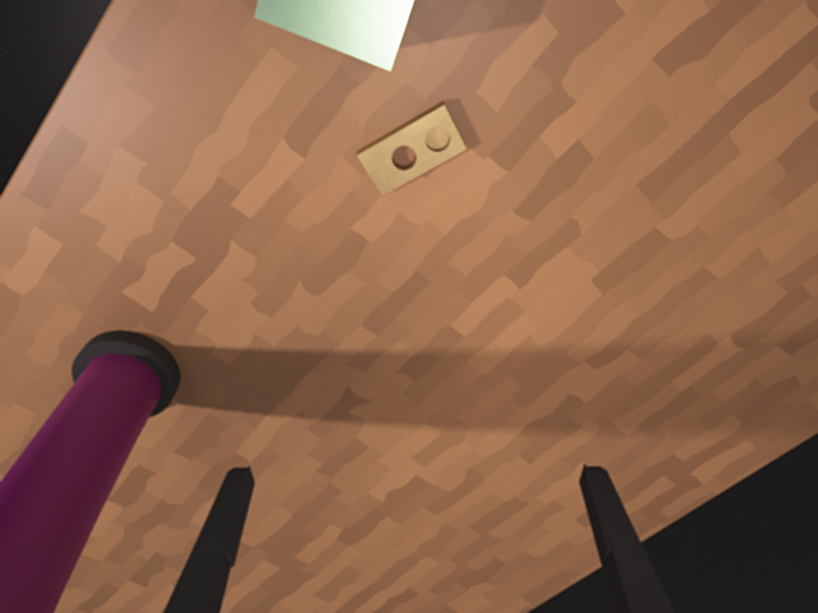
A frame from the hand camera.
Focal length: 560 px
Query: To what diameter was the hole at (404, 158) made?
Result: Approx. 1.9 centimetres
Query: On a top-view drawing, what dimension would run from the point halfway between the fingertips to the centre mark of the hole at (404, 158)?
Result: Approx. 0.8 centimetres
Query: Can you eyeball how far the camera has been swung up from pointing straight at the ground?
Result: Approx. 30 degrees
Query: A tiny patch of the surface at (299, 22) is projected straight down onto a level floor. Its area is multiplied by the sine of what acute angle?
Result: Approx. 90 degrees
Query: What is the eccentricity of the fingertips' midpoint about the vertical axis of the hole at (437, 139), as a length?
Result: Approx. 3.0 centimetres
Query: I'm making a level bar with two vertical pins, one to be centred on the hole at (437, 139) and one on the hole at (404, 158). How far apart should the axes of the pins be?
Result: Approx. 2.8 centimetres
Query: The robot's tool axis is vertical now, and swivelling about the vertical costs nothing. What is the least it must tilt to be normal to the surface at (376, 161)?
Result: Approx. 0 degrees
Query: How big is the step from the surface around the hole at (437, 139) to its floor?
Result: Approx. 0.9 centimetres
